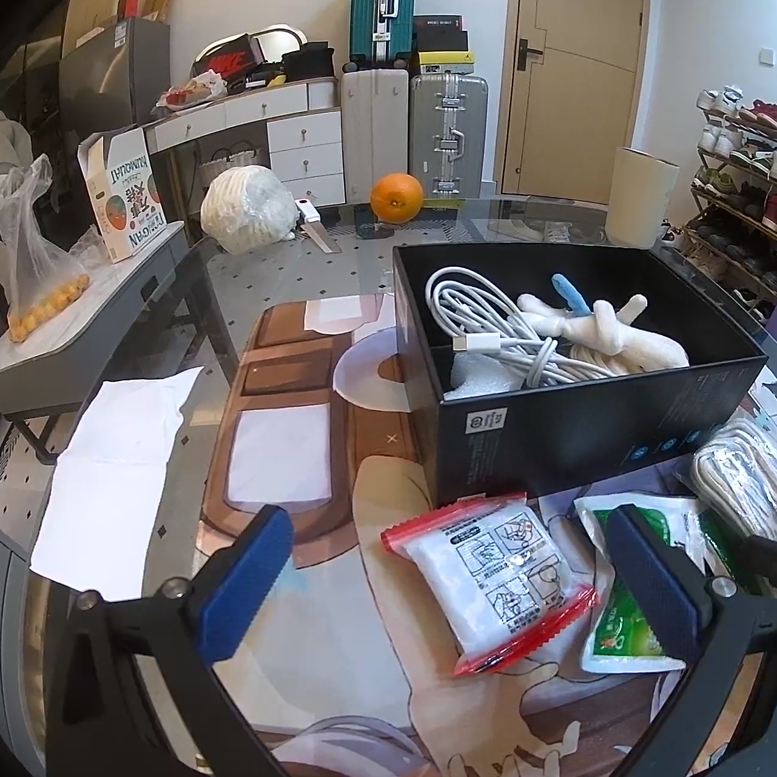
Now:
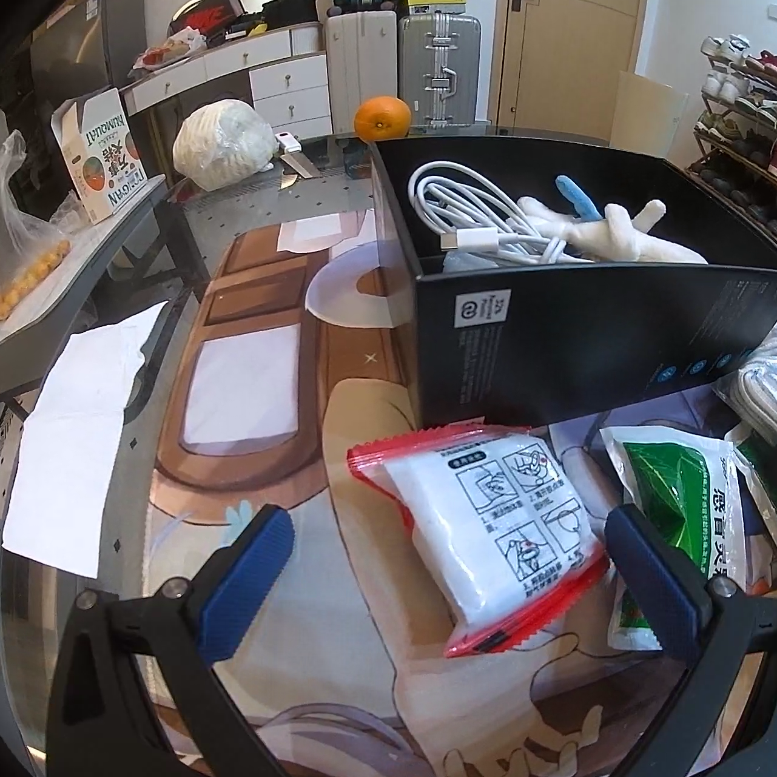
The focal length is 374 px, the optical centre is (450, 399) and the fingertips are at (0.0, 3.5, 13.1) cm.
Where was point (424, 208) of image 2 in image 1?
[439, 311]
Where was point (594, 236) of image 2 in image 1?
[583, 330]
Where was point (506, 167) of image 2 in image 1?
[509, 266]
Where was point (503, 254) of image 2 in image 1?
[504, 354]
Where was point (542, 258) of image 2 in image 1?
[536, 359]
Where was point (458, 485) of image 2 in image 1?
[458, 556]
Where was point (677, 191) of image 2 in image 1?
[659, 282]
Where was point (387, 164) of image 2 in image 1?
[407, 268]
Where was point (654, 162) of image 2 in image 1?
[640, 254]
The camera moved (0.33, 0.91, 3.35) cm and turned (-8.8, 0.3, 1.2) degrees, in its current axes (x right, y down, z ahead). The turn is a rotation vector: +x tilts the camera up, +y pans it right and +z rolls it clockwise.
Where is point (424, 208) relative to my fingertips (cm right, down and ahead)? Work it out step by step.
Same point in image 1: (439, 311)
Lens distortion: too large to triangulate
Depth by eye ~ 14.8 cm
Right of the camera ~ -1.1 cm
Down from the camera ~ -8.3 cm
From the fingertips = (right, down, depth) - fingertips = (-1.1, -8.3, 14.8) - (0.0, 3.5, 13.1) = (-1.1, -11.8, 1.7) cm
Between the fingers? no
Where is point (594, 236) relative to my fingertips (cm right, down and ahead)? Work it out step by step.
Same point in image 1: (583, 330)
Lens distortion: too large to triangulate
Depth by eye ~ 16.6 cm
Right of the camera ~ 7.2 cm
Down from the camera ~ -8.2 cm
From the fingertips = (right, down, depth) - fingertips = (7.2, -8.2, 16.6) - (0.0, 3.5, 13.1) = (7.2, -11.7, 3.5) cm
Between the fingers? no
